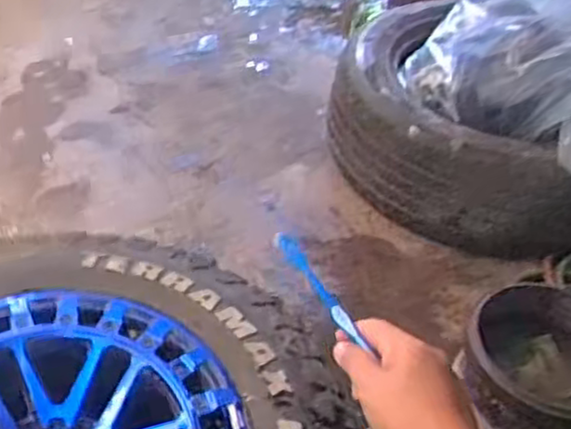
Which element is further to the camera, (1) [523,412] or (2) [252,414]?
(1) [523,412]

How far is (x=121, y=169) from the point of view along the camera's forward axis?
63.57 inches

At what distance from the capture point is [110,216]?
4.912 feet

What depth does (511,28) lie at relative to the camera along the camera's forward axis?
142.9 cm

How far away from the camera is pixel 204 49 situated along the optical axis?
2.043 meters

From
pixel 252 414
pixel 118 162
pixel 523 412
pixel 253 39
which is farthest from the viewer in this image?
pixel 253 39

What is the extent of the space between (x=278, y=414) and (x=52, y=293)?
0.365 m

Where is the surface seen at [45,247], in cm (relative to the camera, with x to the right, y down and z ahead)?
(-35.2, 4.6, 102.5)

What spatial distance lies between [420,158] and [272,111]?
0.468 meters

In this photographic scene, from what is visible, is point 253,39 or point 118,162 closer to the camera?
point 118,162

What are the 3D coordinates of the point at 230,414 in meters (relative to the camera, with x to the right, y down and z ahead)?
(-0.066, 0.242, 0.857)

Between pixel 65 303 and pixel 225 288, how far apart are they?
22.3cm

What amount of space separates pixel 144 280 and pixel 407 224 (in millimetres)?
709

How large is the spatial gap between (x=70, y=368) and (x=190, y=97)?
42.58 inches

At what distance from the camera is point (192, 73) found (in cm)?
197.1

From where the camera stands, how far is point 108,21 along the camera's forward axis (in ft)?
7.085

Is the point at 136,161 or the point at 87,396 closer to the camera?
the point at 87,396

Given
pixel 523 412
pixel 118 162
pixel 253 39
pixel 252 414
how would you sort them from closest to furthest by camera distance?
pixel 252 414 → pixel 523 412 → pixel 118 162 → pixel 253 39

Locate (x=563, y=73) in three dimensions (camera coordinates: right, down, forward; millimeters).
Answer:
(450, -226, 1322)

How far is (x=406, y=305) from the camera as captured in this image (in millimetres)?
1506

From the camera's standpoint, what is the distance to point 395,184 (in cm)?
152.3

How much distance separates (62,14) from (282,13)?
2.143 ft

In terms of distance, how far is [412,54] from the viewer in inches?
67.32
